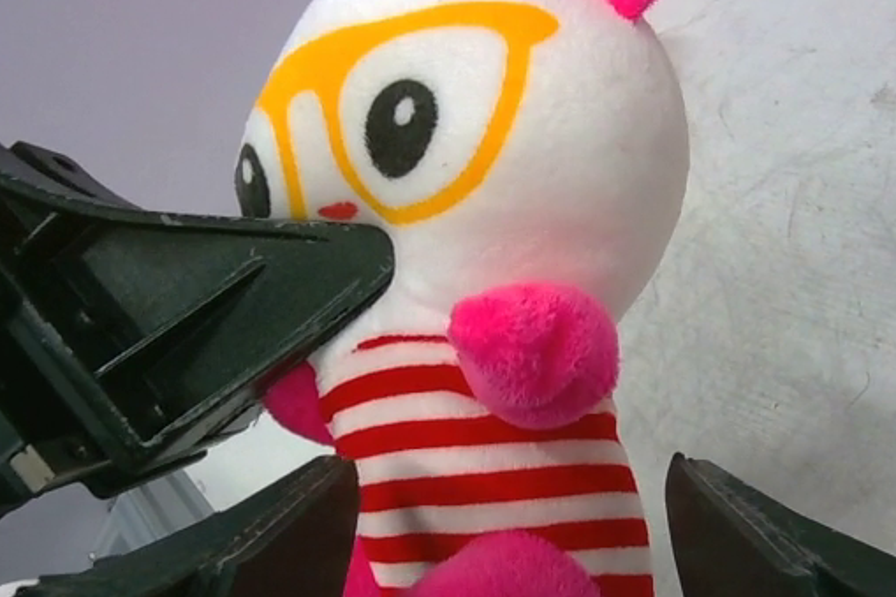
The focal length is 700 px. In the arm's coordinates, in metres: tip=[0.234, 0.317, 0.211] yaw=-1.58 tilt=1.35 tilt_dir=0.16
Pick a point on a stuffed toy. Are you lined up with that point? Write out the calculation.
Stuffed toy: at (483, 106)
Spot straight below the gripper: (498, 463)
Error right in the picture ~ 0.022 m, ignoring height (the point only appears left of the landing spot because of the viewpoint)
Error up in the picture ~ 0.059 m
Picture right, in the arm's axes = (cos(yaw), sin(yaw)) = (cos(-1.58), sin(-1.58)) = (-0.009, -1.000)
Picture up, in the arm's axes = (-sin(yaw), cos(yaw)) = (1.000, -0.009)
Move = error right * picture right + error up * picture up = 0.022 * (-0.009, -1.000) + 0.059 * (1.000, -0.009) = (0.059, -0.023) m
Target = tip + move = (0.234, 0.317) + (0.059, -0.023) = (0.293, 0.294) m
Distance to move = sqrt(0.059**2 + (-0.023)**2) = 0.063 m
Lined up (within 0.02 m)? 0.063 >= 0.02, so no
